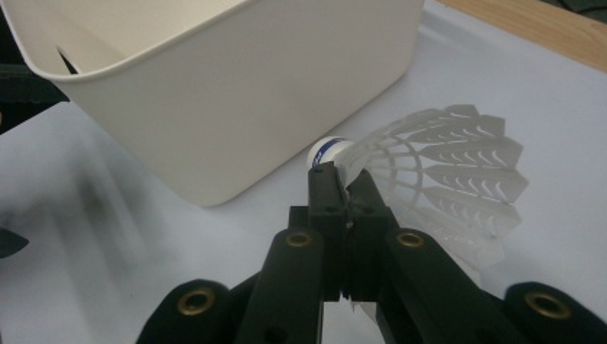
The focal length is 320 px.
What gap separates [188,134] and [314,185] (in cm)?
10.7

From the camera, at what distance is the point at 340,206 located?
3.28 inches

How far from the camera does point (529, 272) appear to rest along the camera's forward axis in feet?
0.65

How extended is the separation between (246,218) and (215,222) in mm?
25

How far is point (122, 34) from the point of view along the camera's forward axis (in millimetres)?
281

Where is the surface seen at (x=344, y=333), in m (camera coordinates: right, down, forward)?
(0.026, 0.101, 0.196)

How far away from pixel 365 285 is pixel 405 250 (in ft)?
0.06

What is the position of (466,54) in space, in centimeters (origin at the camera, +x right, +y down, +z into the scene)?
(16.0, -11.5, 30.6)

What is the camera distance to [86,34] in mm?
259

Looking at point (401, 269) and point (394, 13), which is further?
point (394, 13)

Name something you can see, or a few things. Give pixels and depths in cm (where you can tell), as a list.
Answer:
- cork (327,153)
- shuttlecock (433,176): 14.9 cm

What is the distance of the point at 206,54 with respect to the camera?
0.15m

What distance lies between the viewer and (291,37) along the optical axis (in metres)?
0.17

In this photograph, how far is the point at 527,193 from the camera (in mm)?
225

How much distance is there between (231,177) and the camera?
228mm

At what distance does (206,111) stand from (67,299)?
18.9 centimetres

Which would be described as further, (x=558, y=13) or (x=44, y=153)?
(x=558, y=13)

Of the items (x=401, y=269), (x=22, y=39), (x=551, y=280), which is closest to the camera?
(x=401, y=269)
